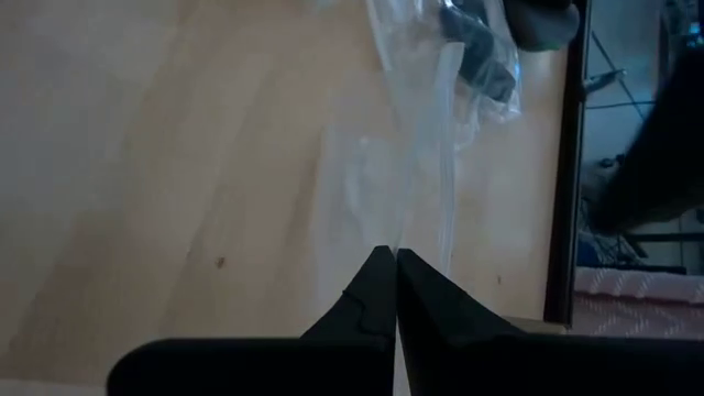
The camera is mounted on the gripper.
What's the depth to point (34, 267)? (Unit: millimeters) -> 129 mm
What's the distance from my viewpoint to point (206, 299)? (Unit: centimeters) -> 16.5 cm
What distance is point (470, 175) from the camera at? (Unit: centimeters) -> 30.4 cm
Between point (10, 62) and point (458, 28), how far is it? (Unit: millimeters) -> 283 mm
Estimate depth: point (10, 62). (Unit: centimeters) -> 13.0 cm
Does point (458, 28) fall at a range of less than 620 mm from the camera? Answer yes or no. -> Yes
